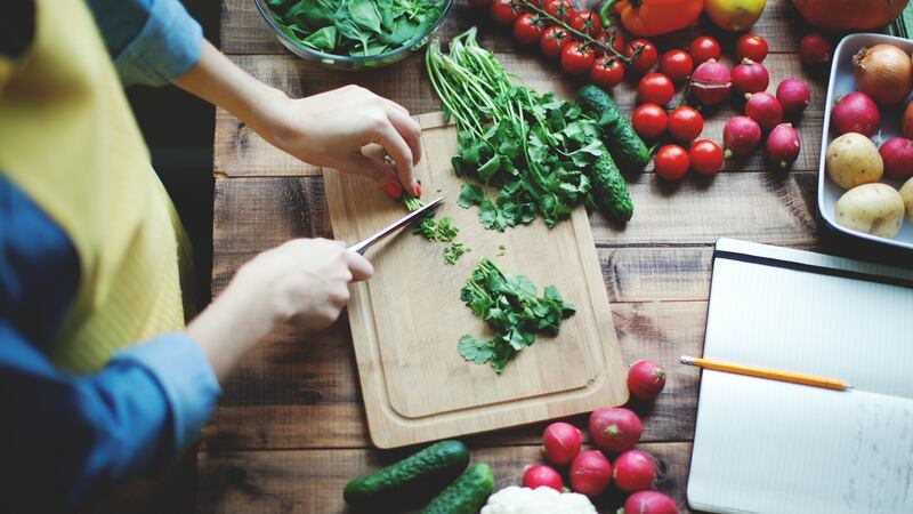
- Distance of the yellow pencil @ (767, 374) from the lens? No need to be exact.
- Approximately 1067 millimeters.
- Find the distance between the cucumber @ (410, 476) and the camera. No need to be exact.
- Approximately 1015 millimeters.
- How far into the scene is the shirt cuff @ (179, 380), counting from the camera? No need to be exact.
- Approximately 818 millimeters.
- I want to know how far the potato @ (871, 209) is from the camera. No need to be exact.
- Approximately 1069 millimeters.
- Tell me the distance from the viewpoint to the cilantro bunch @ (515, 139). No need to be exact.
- Approximately 1103 millimeters.
